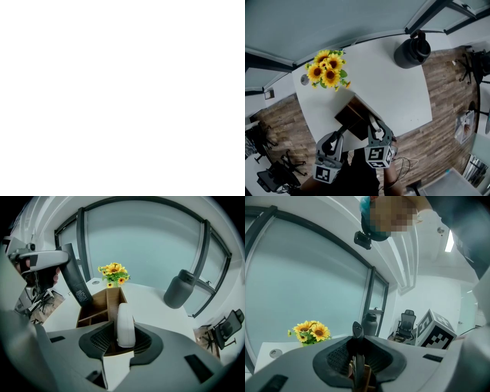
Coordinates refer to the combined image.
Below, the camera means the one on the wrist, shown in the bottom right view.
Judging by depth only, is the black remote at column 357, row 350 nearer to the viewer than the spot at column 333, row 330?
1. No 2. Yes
2
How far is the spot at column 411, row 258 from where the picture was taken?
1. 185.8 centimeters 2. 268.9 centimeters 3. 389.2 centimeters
1
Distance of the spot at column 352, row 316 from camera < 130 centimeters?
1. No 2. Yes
2
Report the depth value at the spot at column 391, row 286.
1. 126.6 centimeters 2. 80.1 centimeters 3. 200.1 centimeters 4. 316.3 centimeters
3
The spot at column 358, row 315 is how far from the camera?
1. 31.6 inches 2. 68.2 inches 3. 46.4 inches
3
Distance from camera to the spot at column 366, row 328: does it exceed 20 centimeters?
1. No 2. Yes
2
